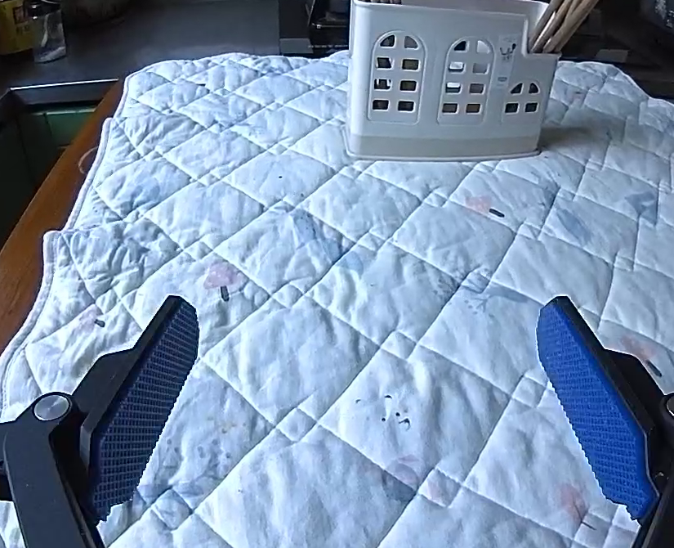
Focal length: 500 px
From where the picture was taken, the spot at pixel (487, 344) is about 29 cm away.
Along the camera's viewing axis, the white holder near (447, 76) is 39 cm out.
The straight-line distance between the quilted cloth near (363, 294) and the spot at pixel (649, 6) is 110 cm.
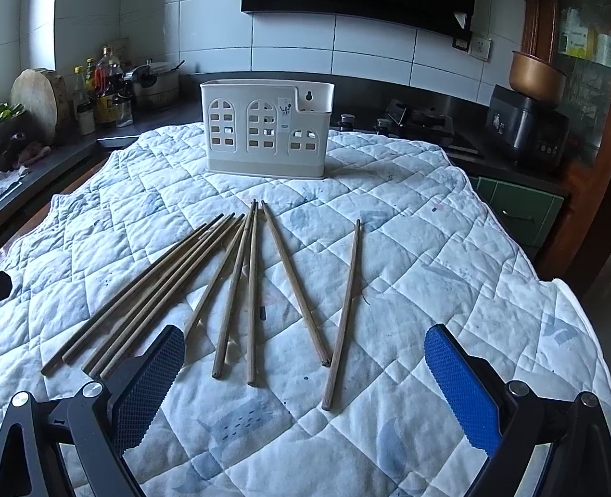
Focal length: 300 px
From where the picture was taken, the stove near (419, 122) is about 86 cm away.
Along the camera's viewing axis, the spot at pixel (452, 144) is 79 cm out.
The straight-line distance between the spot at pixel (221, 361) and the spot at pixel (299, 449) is 8 cm.
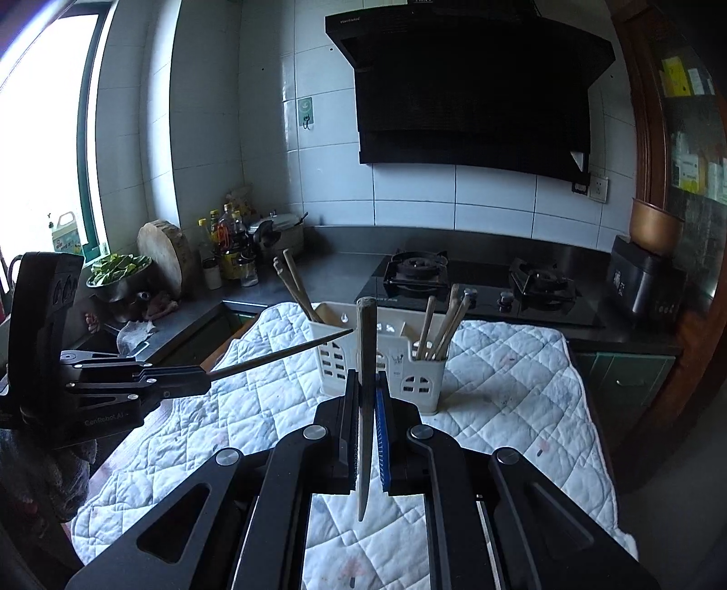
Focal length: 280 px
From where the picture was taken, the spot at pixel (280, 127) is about 102 cm away.
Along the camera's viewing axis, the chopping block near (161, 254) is 77 cm out.
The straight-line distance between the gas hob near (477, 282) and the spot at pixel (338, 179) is 69 cm.
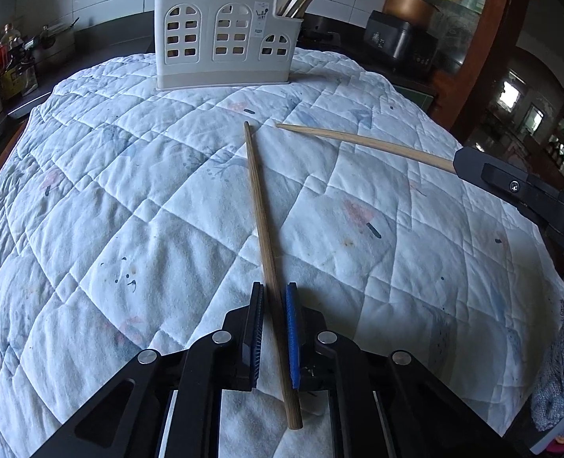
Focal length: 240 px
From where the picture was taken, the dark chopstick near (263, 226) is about 15 cm away.
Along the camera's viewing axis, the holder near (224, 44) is 23 cm out.
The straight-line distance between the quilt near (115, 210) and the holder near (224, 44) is 24 cm.
